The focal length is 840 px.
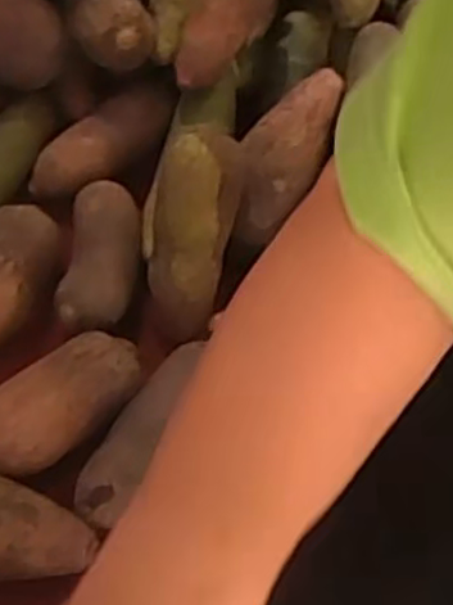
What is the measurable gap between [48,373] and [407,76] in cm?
44.9

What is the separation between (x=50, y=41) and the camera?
0.79 metres

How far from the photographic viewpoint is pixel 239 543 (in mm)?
231

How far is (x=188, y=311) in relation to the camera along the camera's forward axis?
71.0 centimetres

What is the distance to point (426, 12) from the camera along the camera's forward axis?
0.865 ft

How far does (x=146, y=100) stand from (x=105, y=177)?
8.1 cm

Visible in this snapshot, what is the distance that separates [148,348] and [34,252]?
12.6 centimetres

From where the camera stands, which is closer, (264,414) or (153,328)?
(264,414)

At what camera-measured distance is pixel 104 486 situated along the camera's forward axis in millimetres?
630

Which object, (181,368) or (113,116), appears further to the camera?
(113,116)

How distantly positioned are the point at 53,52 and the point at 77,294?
0.825ft

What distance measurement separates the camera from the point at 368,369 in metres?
0.28

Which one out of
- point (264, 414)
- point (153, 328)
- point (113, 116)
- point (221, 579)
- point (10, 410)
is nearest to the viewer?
point (221, 579)

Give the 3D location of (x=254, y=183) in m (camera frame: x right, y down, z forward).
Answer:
(0.023, -0.101, 0.732)

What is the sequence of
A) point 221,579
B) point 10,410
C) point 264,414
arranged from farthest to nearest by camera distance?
point 10,410
point 264,414
point 221,579

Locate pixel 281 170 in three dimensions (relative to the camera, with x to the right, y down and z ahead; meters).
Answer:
(0.046, -0.112, 0.735)

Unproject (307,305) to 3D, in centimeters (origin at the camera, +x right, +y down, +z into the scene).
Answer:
(2.7, 0.1, 28.4)

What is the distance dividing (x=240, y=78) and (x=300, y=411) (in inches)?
25.23

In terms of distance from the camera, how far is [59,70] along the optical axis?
80.0 cm

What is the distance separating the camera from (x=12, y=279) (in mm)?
699

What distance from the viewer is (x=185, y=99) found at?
79.1 centimetres

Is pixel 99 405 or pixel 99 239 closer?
pixel 99 405

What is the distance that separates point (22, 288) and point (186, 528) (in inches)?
19.92
